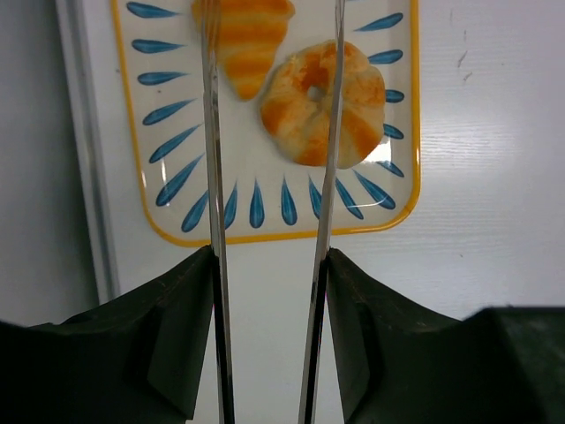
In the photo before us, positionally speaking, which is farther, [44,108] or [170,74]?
[44,108]

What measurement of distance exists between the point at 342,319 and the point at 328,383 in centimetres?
31.7

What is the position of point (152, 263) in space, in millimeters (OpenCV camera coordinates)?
(-136, 52, 351)

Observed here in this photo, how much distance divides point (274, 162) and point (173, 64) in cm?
12.9

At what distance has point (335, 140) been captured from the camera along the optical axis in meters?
0.288

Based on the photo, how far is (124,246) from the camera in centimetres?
34.7

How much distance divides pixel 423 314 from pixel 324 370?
33.9cm

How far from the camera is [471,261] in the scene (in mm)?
364

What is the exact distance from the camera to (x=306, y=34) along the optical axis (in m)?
0.314

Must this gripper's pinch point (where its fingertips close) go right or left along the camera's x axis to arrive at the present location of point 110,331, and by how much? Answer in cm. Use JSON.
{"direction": "left", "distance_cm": 2.5}

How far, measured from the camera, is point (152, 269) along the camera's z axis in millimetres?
352

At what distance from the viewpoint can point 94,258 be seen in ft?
1.165

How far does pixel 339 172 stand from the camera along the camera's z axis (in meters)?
0.340

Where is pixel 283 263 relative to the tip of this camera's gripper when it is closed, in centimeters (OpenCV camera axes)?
(0.5, 3.4, 20.7)

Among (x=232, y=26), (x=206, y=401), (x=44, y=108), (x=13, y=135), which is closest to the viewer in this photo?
(x=232, y=26)

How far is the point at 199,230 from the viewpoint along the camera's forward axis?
0.345 m

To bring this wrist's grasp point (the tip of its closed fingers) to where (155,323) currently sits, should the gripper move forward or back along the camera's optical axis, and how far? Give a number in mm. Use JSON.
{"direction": "back", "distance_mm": 68}

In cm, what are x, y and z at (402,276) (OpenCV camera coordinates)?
(12.3, 6.8, 36.4)

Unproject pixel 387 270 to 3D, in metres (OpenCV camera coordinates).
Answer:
(0.106, 0.061, 0.362)

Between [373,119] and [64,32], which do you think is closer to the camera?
[373,119]

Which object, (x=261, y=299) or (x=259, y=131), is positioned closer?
(x=259, y=131)

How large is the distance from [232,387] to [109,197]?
239 mm

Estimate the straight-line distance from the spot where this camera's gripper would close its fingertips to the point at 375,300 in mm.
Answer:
68

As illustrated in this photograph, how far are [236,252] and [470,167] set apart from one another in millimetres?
251

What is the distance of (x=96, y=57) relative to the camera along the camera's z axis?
31.3 cm

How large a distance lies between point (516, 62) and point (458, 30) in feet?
0.213

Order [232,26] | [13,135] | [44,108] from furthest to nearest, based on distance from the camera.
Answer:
1. [44,108]
2. [13,135]
3. [232,26]
